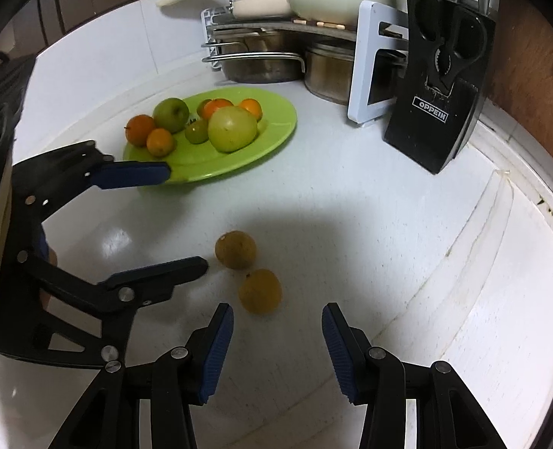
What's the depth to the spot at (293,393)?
Approximately 0.113 m.
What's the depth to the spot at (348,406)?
Approximately 0.105 m.
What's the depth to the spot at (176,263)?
Approximately 0.107 m.
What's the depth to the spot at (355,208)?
Approximately 0.195 m.
